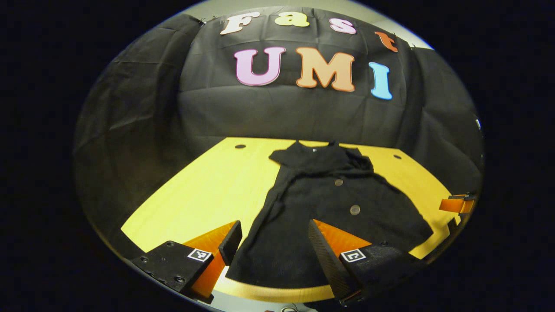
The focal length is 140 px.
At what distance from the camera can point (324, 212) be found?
26.2cm

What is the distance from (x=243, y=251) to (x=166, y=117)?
2.988 ft

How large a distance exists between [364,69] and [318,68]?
29.7cm

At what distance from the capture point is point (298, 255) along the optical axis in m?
0.16

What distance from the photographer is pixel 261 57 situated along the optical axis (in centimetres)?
56.7

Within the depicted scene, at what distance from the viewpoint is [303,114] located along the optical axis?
707mm

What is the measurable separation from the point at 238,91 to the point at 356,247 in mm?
820

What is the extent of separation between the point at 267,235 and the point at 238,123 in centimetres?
69.4

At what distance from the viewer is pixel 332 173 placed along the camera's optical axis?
1.251 feet

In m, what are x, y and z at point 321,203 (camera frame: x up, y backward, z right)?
(-0.120, -0.292, 0.102)

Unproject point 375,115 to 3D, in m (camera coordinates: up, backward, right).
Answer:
(0.292, -0.640, 0.592)

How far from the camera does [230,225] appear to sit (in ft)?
0.36

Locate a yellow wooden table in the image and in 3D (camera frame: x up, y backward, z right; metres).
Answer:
[195,190], at (-0.103, -0.316, -0.222)

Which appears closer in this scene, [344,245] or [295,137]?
[344,245]

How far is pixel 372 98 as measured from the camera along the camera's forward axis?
59.8 cm

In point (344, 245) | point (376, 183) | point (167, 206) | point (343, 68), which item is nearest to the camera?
point (344, 245)

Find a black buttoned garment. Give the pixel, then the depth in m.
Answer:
(329, 203), 0.285 m

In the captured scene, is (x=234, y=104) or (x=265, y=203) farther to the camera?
(x=234, y=104)

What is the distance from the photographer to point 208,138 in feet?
2.65
